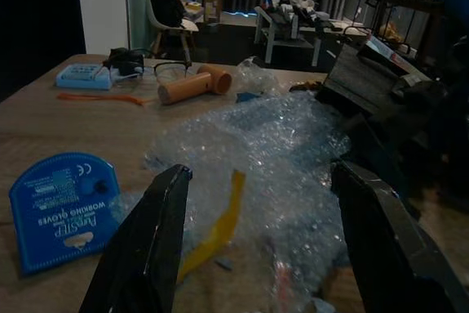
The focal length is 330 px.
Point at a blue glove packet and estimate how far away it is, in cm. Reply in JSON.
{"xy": [64, 209], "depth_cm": 24.1}
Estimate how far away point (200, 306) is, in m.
0.21
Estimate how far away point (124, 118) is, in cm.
43.6
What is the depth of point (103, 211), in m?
0.25
